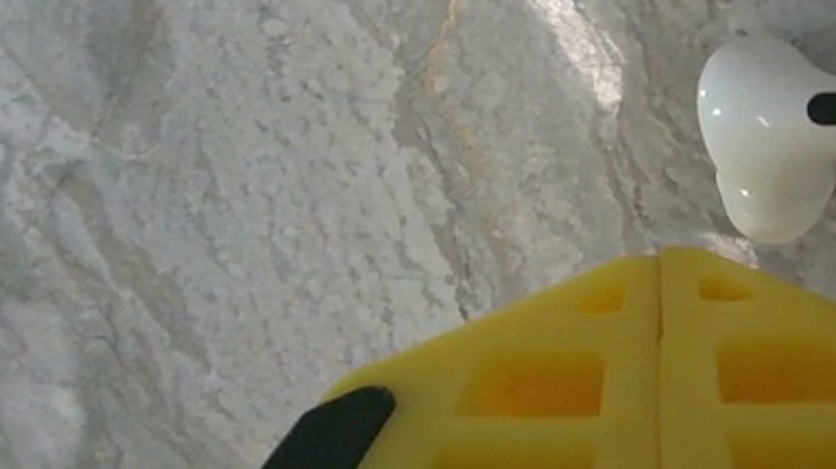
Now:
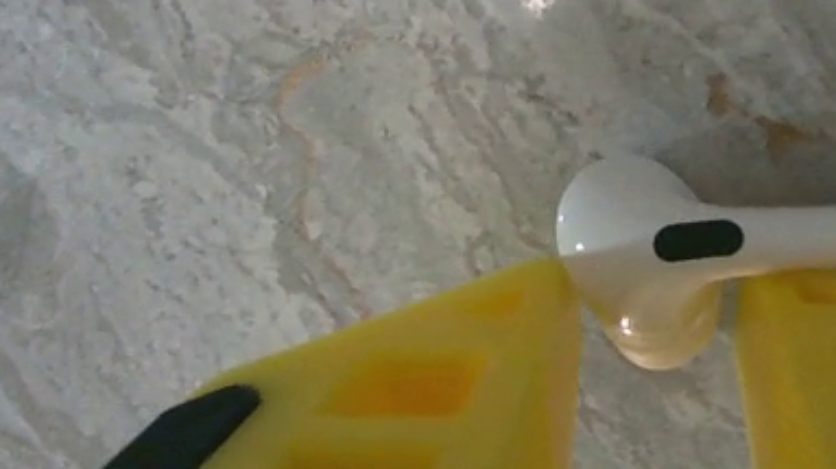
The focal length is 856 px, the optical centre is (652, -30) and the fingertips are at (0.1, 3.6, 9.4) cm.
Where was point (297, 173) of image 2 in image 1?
[435, 25]
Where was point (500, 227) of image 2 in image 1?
[632, 98]
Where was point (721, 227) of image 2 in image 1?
out of view
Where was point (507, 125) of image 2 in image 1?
out of view
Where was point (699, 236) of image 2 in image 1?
out of view
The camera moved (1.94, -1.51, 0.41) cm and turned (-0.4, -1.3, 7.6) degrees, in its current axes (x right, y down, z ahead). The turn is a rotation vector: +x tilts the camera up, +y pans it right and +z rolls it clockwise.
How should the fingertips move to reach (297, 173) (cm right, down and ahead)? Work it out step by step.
Same point in image 1: (435, 25)
Lens distortion: small
Corrected for the turn = (435, 25) rotated by (0.4, 1.3, -7.6) degrees = (464, 46)
Disparity in x = 464 - 297 = 167 px
Pixels from centre = 464 - 652 = -188 px
Depth = (focal length · move right - pixels from centre · move ahead) / disparity = (856 · 1.94 - (-188) · 0.41) / 167 = (1660.64 - (-77.08)) / 167 = 1737.72 / 167 = 10.4 cm
Right of the camera = (x - centre x) · depth / focal length = (297 - 652) · 10.4 / 856 = -4.3 cm
Down from the camera = (y - centre y) · depth / focal length = (173 - (-30)) · 10.4 / 856 = 2.5 cm
Offset = (right, down, depth) - fingertips = (-4.3, 2.5, 10.4) - (0.1, 3.6, 9.4) = (-4.4, -1.1, 1.0) cm
Would closing now pinch that exact spot? maybe
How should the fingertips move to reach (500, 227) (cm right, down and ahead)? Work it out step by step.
Same point in image 1: (632, 98)
Lens distortion: small
Corrected for the turn = (632, 98) rotated by (0.4, 1.3, -7.6) degrees = (668, 92)
Disparity in x = 668 - 500 = 168 px
Pixels from centre = 668 - 652 = 16 px
Depth = (focal length · move right - pixels from centre · move ahead) / disparity = (856 · 1.94 - 16 · 0.41) / 168 = (1660.64 - 6.56) / 168 = 1654.08 / 168 = 9.8 cm
Right of the camera = (x - centre x) · depth / focal length = (500 - 652) · 9.8 / 856 = -1.7 cm
Down from the camera = (y - centre y) · depth / focal length = (227 - (-30)) · 9.8 / 856 = 2.9 cm
Offset = (right, down, depth) - fingertips = (-1.7, 2.9, 9.8) - (0.1, 3.6, 9.4) = (-1.8, -0.7, 0.4) cm
Would closing now pinch that exact spot? maybe
